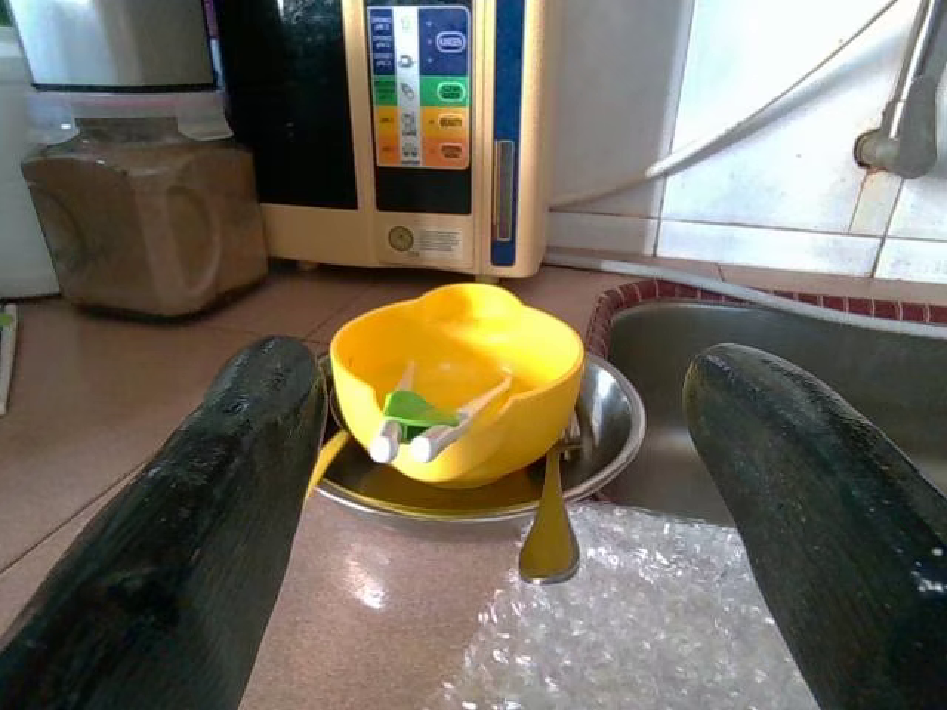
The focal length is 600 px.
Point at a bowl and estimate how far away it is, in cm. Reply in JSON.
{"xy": [468, 336], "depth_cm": 31.4}
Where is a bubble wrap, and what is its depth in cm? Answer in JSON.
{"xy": [662, 624], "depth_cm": 18.0}
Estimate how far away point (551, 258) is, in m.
0.532
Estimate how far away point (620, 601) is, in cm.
18.7
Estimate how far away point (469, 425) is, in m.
0.199
